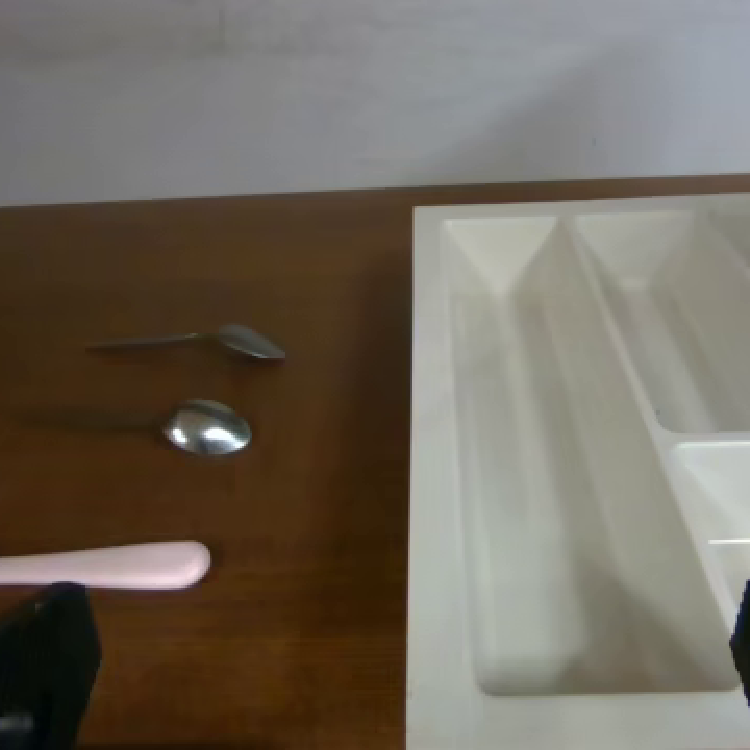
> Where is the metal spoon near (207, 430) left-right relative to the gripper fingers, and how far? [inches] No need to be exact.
Left by 4 in
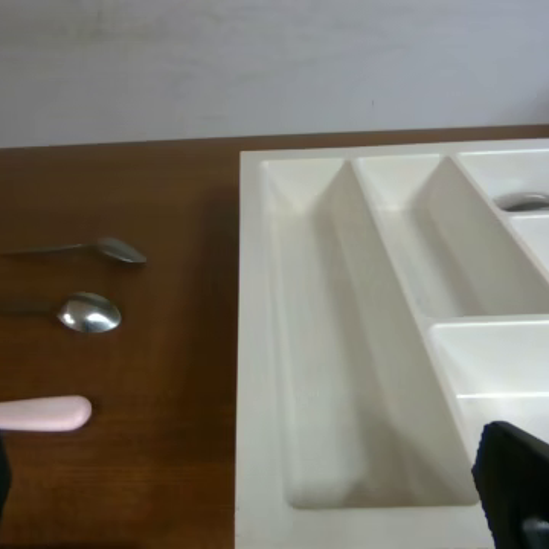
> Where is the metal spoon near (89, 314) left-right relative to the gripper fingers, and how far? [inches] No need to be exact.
Left by 4 in
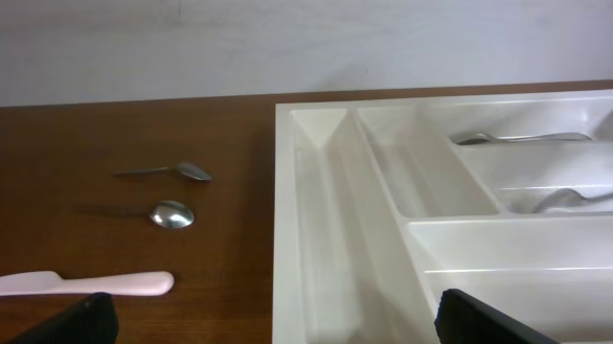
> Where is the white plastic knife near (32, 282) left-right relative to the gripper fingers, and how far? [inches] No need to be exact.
Left by 8 in
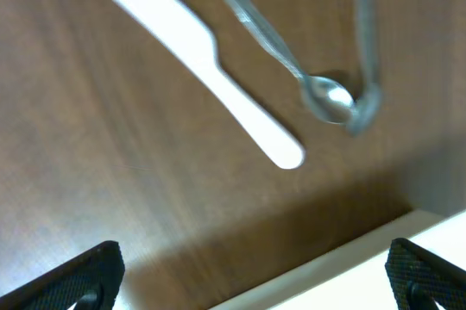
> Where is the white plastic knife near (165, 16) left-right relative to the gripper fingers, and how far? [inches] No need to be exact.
Left by 2 in
